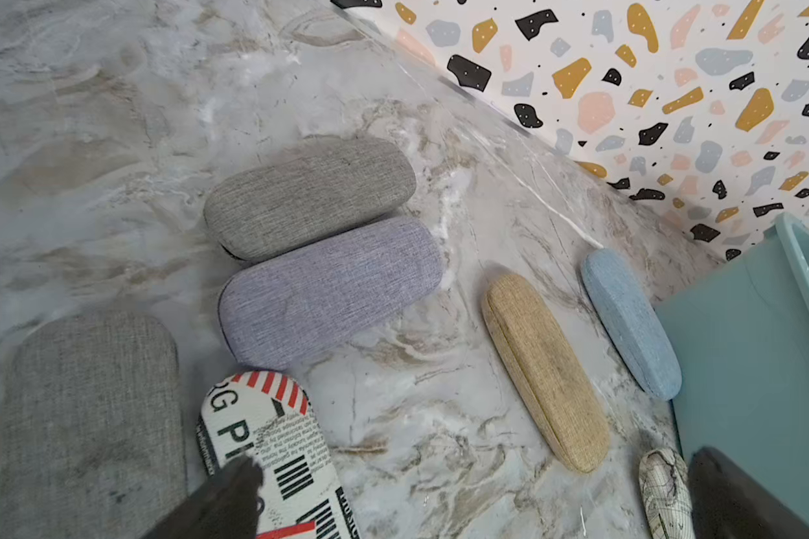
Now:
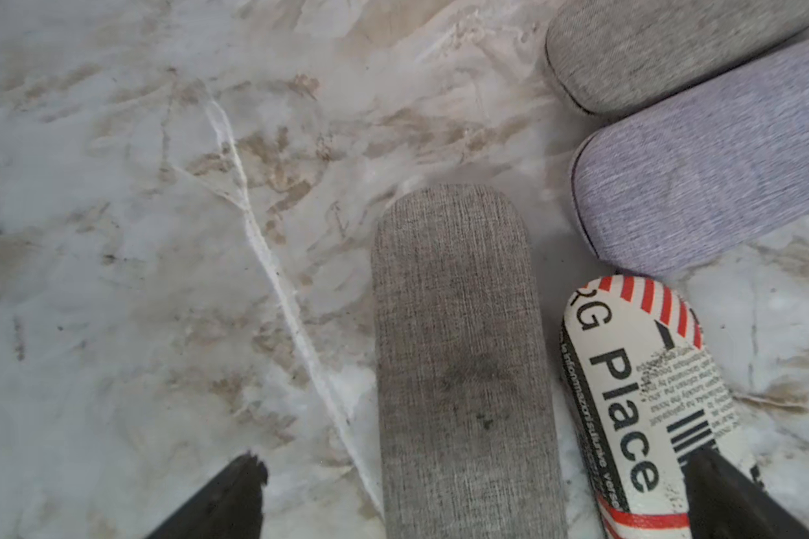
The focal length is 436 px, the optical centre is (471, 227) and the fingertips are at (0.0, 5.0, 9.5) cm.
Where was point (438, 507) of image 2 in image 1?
out of view
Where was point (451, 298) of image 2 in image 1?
[93, 401]
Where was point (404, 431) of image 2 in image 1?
[27, 523]
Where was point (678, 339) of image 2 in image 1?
[288, 409]
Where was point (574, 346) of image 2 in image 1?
[205, 424]
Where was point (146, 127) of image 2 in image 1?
out of view
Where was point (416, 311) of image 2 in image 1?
[54, 415]
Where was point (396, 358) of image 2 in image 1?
[26, 460]
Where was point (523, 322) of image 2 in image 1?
[161, 412]
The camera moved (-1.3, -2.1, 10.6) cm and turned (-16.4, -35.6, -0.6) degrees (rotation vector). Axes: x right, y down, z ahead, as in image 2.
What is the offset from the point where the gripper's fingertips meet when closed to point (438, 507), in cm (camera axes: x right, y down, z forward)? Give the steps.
In image 1: out of view, so can't triangulate
Depth by eye ≈ 14.2 cm
Right of the camera ≈ -1.1 cm
Down from the camera ≈ 8.5 cm
Offset = (right, down, depth) - fingertips = (-1.1, 8.5, 14.2) - (0.0, 5.0, 9.5) = (-1.1, 3.5, 4.7) cm
Is that point where the fingertips would close? no
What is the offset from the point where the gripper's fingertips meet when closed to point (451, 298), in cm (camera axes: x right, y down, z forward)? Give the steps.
In image 1: (93, 401)
Lens distortion: small, but non-square pixels can throw off triangulation
Depth by eye ≈ 15.3 cm
Right of the camera ≈ -0.7 cm
Down from the camera ≈ 2.3 cm
Offset = (right, down, depth) - fingertips = (-0.7, 2.3, 15.3) - (0.0, 5.0, 9.5) = (-0.7, -2.7, 5.8) cm
Is that point where the fingertips would close? no
